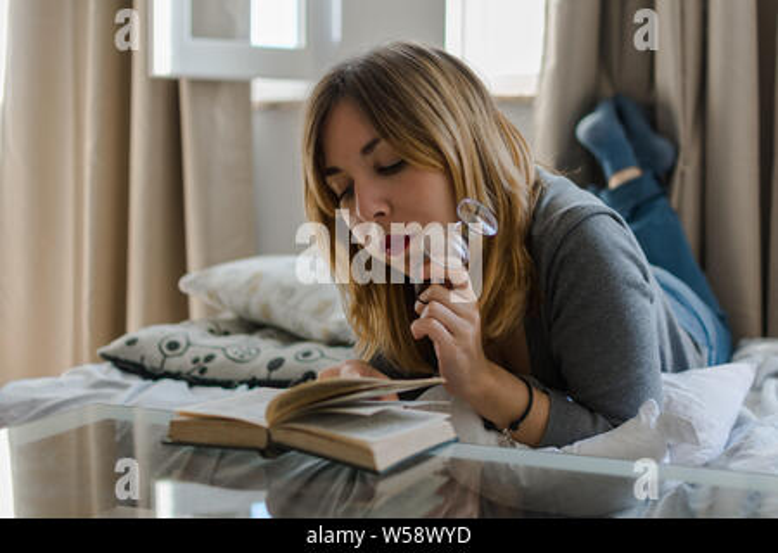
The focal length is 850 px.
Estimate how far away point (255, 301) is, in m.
1.798
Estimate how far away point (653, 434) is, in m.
0.997
